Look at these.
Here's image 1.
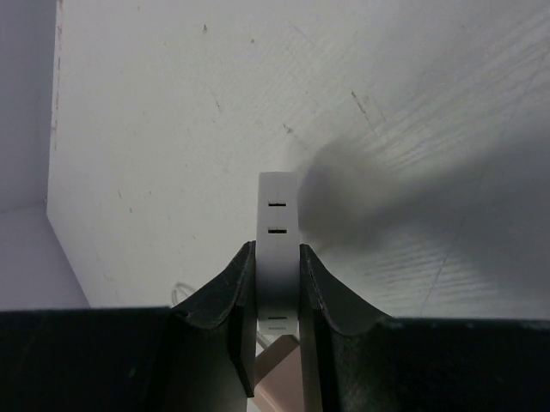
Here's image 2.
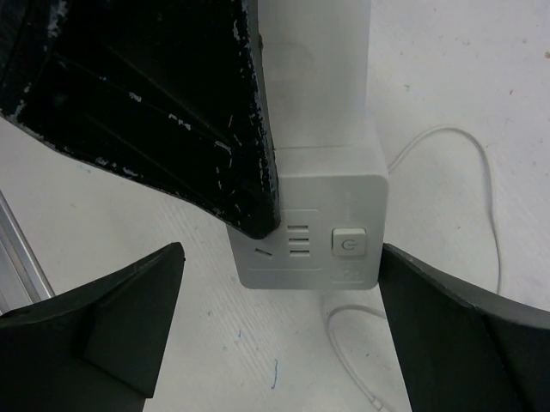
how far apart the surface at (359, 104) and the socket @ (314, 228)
approx 1.8 inches

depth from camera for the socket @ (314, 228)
I'd say 4.8 inches.

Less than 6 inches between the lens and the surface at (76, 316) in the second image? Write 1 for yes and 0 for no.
1

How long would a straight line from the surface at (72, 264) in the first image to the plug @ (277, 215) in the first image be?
My estimate is 32.9 inches.

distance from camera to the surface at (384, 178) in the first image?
It's roughly 5.6 inches from the lens.

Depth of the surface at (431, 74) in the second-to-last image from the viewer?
Roughly 4.6 inches from the viewpoint.

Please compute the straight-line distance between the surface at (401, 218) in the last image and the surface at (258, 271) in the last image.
Around 7.4 inches, point to point.

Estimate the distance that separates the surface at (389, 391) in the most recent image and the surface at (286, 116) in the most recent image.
Looks like 10.0 inches.

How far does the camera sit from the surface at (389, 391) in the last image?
Roughly 10.7 inches from the viewpoint.

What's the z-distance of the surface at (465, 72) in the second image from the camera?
Depth: 11.7 inches.

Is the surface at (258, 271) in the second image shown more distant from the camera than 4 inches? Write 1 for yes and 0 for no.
1

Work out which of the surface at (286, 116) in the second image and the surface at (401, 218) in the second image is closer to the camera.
The closer one is the surface at (286, 116) in the second image.

